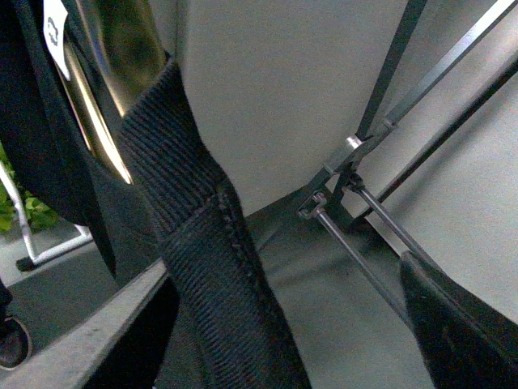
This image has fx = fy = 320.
From the wrist camera view, is the ribbed collar located at (203, 244) on the gripper's left side? Answer yes or no. yes
Does the hand have to go higher or lower in its camera image to point at the ribbed collar located at (203, 244)? up
